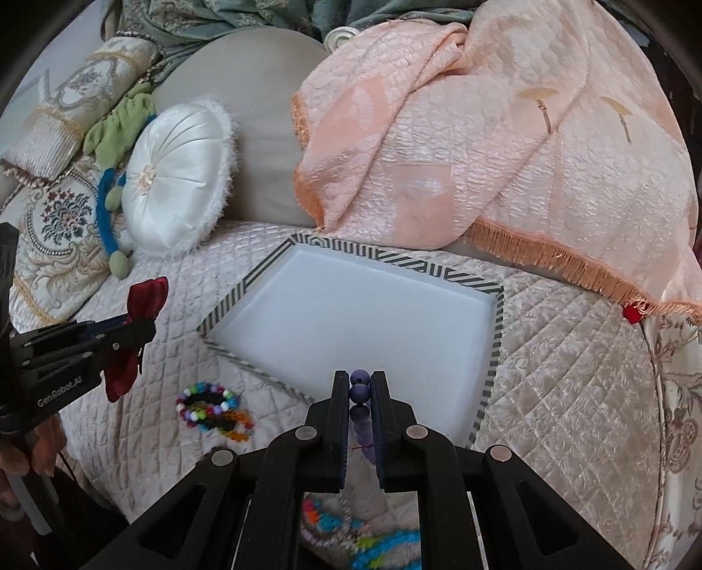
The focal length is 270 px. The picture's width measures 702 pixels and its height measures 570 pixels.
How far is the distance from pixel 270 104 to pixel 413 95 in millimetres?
280

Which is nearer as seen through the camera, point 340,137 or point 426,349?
point 426,349

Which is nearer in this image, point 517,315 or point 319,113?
point 517,315

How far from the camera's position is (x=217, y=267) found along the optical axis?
0.452 meters

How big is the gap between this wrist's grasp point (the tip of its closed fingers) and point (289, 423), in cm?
16.1

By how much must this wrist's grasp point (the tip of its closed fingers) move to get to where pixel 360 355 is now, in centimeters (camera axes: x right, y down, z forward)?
(0.7, 1.4, 17.1)

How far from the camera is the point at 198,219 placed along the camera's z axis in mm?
447

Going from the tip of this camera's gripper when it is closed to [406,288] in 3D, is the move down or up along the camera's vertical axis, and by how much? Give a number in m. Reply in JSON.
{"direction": "up", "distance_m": 0.067}

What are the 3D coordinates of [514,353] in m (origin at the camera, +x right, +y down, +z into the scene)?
(0.197, 0.052, 0.286)

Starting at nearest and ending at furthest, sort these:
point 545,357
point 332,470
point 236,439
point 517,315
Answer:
1. point 332,470
2. point 236,439
3. point 545,357
4. point 517,315

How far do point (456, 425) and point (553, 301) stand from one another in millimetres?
264

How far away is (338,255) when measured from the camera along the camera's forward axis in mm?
416

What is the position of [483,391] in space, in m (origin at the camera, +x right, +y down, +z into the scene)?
(0.128, 0.079, 0.236)

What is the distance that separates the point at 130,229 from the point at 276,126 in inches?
16.96

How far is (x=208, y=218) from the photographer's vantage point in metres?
0.449

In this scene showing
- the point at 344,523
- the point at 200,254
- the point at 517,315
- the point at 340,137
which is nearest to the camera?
the point at 344,523

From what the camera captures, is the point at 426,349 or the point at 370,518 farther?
the point at 426,349

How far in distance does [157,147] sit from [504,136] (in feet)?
2.130

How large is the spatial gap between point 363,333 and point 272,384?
0.398ft

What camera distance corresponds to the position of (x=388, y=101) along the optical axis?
31.6cm

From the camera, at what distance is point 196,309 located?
38.3 cm

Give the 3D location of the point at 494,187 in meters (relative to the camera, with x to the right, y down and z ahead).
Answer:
(0.193, -0.168, 0.306)

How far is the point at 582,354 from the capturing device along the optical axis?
0.875 ft

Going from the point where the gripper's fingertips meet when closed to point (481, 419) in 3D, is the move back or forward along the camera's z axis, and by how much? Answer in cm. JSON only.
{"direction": "forward", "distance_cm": 7.6}

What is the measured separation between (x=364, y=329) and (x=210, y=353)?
0.675 ft

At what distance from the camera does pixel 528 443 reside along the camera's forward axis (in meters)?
0.211

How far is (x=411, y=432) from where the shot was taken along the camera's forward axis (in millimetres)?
72
